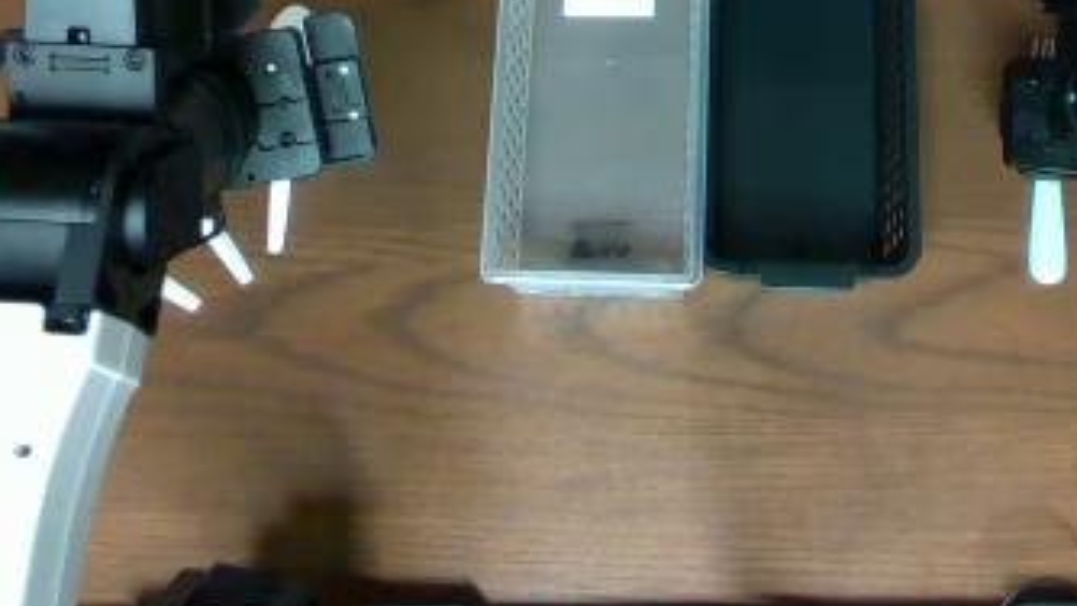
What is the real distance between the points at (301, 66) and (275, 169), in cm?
4.6
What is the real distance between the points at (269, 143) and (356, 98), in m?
0.043
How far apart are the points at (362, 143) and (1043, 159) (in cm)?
39.3
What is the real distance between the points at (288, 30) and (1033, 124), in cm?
43.0
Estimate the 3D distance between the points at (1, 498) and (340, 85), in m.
0.262
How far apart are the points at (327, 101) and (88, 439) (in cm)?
22.6
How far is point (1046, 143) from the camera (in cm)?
83.5
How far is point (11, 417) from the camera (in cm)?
42.4
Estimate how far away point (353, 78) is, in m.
0.647
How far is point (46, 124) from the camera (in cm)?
46.2
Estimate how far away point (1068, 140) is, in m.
0.822
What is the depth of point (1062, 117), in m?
0.819
